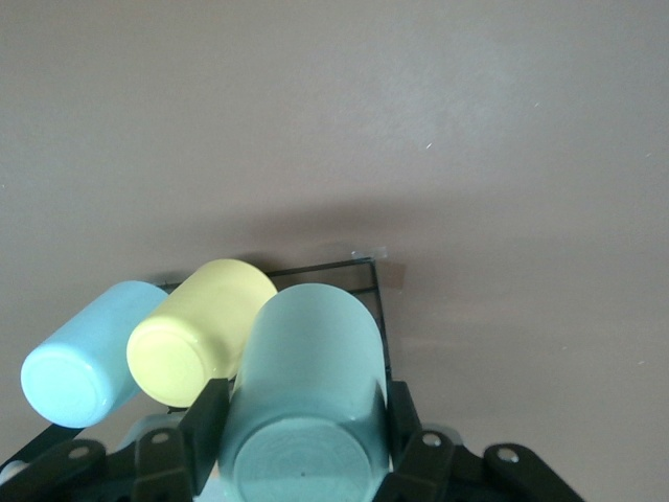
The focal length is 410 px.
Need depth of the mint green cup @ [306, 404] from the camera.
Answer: I'd estimate 4.8 inches.
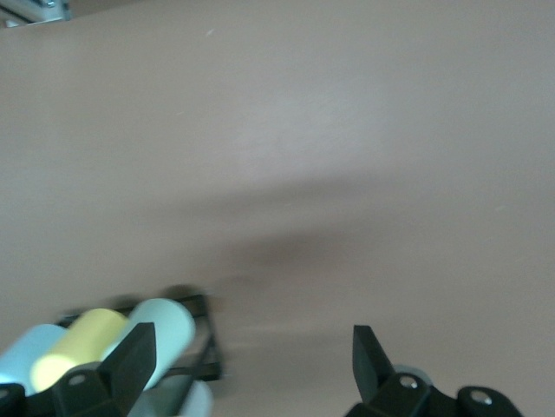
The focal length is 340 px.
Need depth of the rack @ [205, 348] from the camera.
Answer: I'd estimate 17.5 inches.
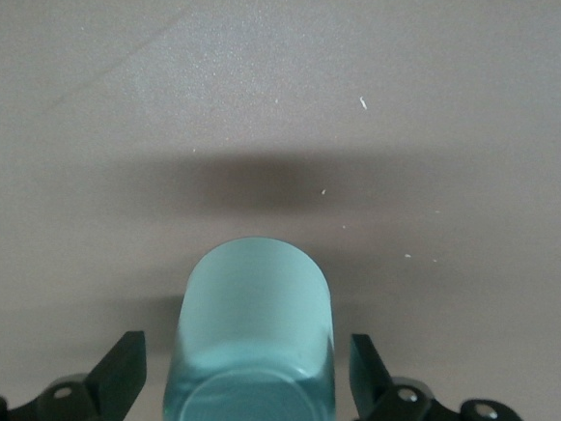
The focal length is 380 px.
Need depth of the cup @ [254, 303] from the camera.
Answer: I'd estimate 5.4 inches.
